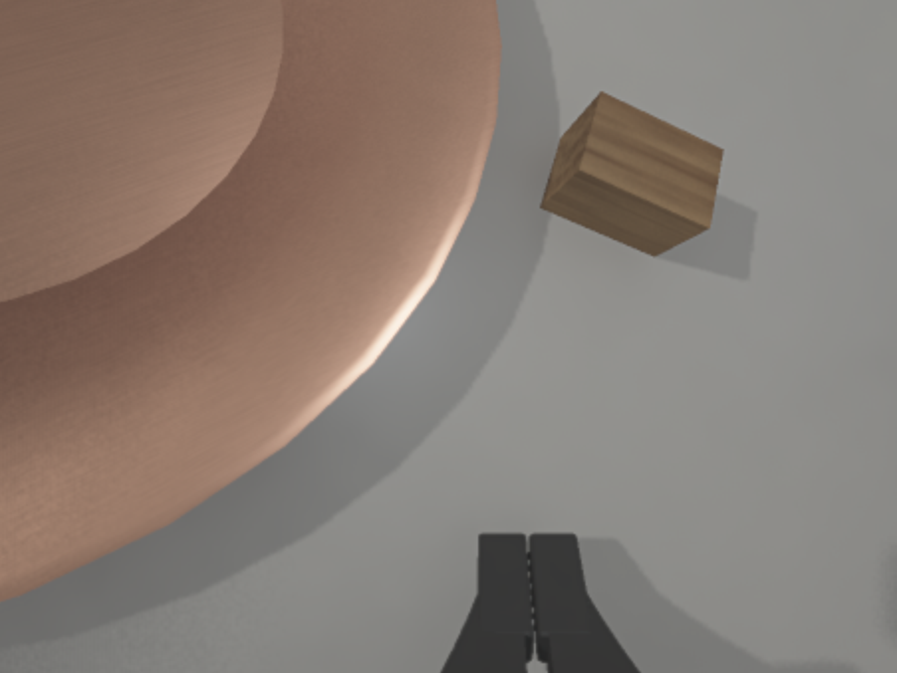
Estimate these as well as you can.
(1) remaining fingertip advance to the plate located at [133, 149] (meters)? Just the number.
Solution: 0.035
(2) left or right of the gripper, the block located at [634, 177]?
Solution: right
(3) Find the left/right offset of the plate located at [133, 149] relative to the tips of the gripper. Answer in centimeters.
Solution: left by 8.6
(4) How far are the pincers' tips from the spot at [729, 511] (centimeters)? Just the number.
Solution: 6.0
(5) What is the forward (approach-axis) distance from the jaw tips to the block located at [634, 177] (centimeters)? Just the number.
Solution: 4.4
